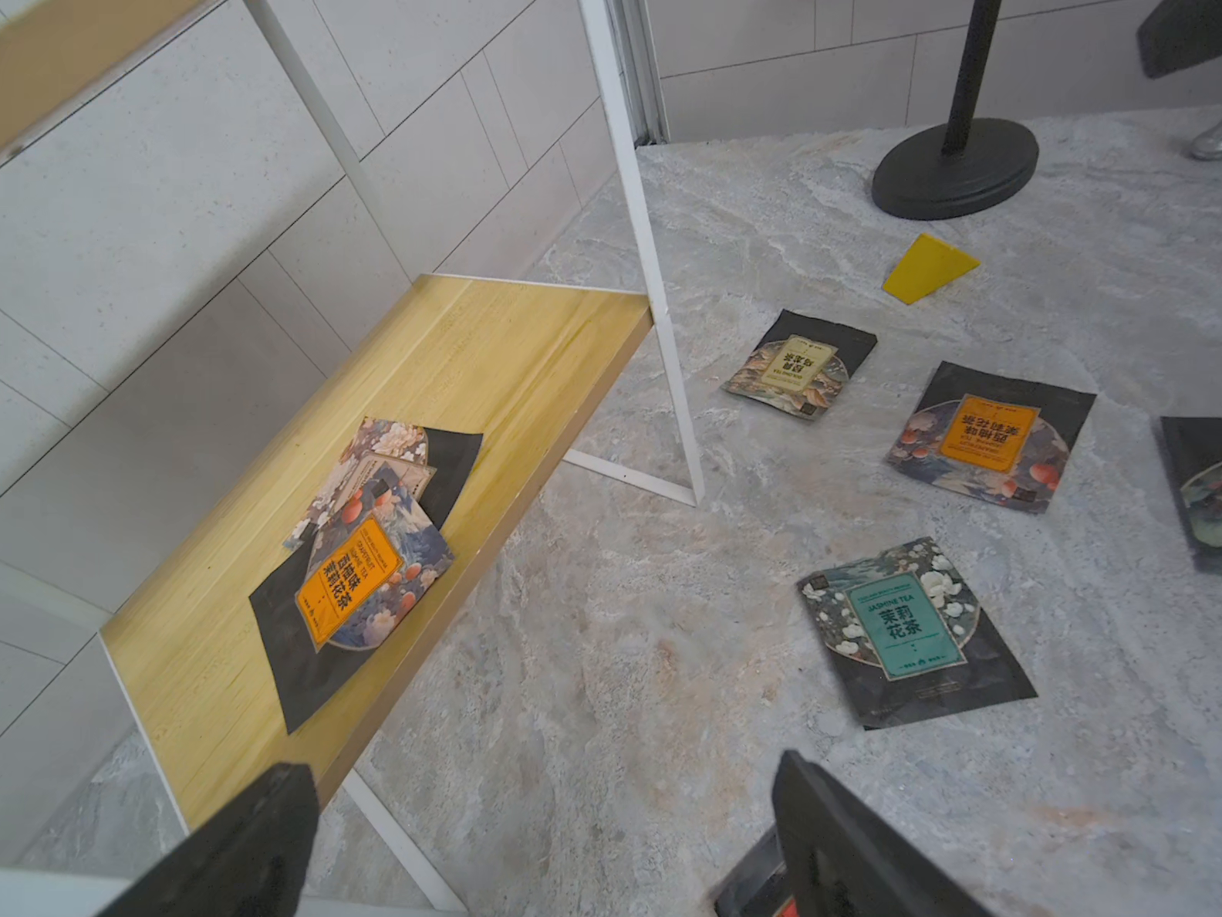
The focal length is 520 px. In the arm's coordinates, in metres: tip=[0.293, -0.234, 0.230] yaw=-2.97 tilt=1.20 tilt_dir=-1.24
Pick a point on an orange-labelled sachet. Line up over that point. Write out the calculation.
Orange-labelled sachet: at (351, 582)
Going straight down, the gripper lands at: (720, 883)
Gap right in the image: about -0.108 m
Gap up in the image: about 0.090 m
Image right, in the arm's axes = (cos(yaw), sin(yaw)) = (cos(-2.97), sin(-2.97)) = (-0.985, -0.171)
Image up, in the arm's axes = (-sin(yaw), cos(yaw)) = (0.171, -0.985)
Move = gap right * image right + gap up * image up = -0.108 * (-0.985, -0.171) + 0.090 * (0.171, -0.985) = (0.122, -0.070) m
New position = tip + move = (0.293, -0.234) + (0.122, -0.070) = (0.415, -0.304) m
Length of the move = sqrt(0.122^2 + (-0.070)^2) = 0.141 m
Lined up before moving (within 0.02 m)? 0.141 >= 0.02, so no
